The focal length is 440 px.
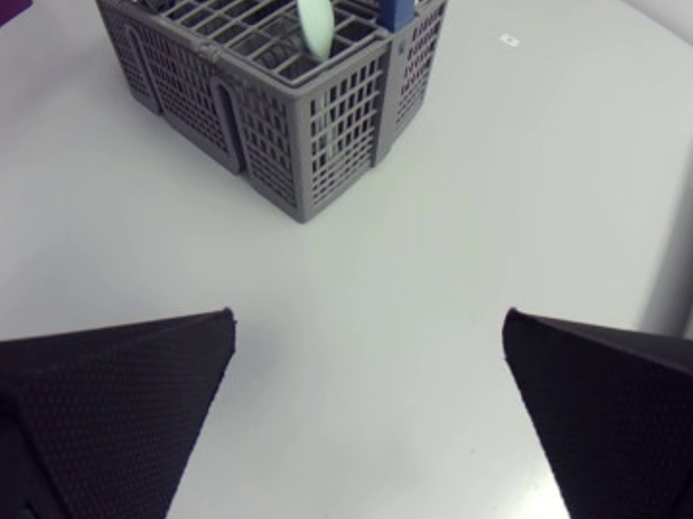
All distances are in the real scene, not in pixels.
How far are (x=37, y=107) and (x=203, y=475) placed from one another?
1.183 ft

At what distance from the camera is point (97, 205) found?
28.5 cm

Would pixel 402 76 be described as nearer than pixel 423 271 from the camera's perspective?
Yes

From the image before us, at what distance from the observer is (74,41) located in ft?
1.228

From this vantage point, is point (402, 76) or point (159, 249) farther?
point (159, 249)

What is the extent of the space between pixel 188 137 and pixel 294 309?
159 mm

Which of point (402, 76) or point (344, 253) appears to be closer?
point (402, 76)

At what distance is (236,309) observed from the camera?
25.7 centimetres

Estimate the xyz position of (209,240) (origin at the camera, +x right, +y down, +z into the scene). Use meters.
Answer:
(-0.089, -0.011, 0.276)

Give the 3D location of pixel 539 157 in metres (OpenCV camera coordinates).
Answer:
(0.151, -0.078, 0.314)

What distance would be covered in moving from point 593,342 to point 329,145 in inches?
7.43

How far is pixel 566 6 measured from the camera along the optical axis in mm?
423

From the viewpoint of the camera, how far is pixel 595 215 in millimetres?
291

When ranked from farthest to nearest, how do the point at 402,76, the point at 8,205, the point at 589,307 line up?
1. the point at 8,205
2. the point at 589,307
3. the point at 402,76

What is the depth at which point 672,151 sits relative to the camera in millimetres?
325

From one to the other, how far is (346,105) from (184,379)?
6.67 inches

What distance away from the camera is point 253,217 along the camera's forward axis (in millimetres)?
284

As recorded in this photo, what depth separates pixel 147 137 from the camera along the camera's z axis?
1.026 ft

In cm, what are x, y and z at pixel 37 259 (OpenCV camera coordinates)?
(-22.6, 0.7, 26.5)

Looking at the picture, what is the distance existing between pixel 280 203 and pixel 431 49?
0.143 metres

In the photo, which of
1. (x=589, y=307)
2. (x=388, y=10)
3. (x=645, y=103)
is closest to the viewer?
(x=388, y=10)

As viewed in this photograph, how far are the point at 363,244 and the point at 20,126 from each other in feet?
1.132

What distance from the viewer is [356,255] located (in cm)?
27.5
